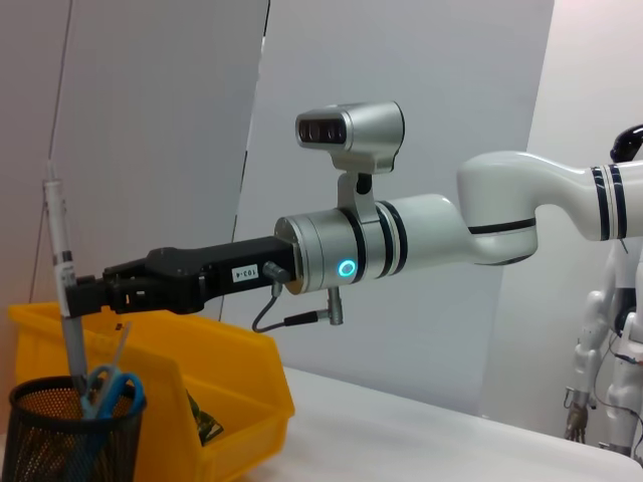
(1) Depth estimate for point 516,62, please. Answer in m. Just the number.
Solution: 0.827
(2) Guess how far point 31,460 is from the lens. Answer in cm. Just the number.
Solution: 35.9
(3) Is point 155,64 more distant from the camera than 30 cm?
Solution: yes
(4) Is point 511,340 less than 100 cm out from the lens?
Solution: no
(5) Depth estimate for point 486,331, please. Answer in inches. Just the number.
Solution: 33.1
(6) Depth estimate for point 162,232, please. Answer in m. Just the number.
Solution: 0.743
